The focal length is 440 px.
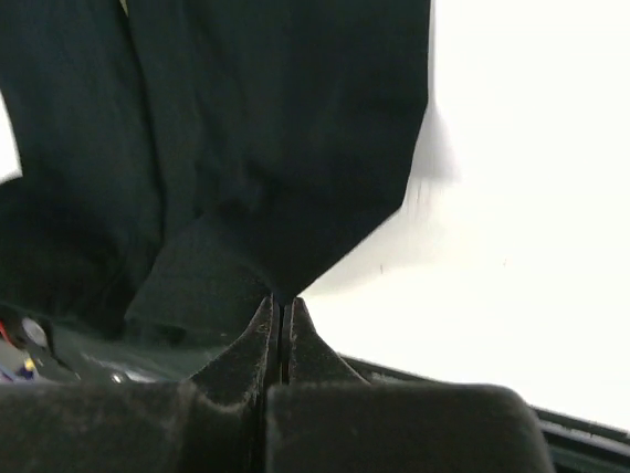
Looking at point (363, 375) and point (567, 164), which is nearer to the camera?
point (567, 164)

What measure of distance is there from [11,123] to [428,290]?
30.7 cm

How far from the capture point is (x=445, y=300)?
232 millimetres

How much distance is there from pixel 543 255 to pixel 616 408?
9.4 cm

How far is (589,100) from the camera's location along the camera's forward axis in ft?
0.560

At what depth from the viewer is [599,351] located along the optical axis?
21.1 centimetres

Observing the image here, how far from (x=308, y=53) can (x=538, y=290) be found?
0.157 m

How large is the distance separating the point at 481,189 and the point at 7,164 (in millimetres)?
340

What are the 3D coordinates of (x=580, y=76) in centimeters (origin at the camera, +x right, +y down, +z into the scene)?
(10.2, -6.1, 16.9)

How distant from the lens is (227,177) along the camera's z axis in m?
0.249

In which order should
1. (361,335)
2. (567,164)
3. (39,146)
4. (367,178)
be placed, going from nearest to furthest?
(567,164) → (367,178) → (361,335) → (39,146)

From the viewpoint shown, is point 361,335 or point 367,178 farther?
point 361,335

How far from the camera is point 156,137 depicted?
0.260m

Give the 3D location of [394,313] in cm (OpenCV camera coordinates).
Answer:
(4.5, 4.4, 24.8)

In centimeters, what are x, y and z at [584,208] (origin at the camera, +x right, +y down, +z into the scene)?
(11.5, -1.2, 18.7)

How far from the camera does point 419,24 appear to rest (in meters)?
0.181

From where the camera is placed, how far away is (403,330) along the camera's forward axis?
0.251 metres

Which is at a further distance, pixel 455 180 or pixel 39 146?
pixel 39 146

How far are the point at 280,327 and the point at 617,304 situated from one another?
0.171m

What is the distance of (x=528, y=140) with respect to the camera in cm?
18.5

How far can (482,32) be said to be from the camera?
0.175 m

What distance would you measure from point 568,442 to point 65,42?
0.369 metres

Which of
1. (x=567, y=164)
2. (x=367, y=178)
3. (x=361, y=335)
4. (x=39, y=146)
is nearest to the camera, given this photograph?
(x=567, y=164)
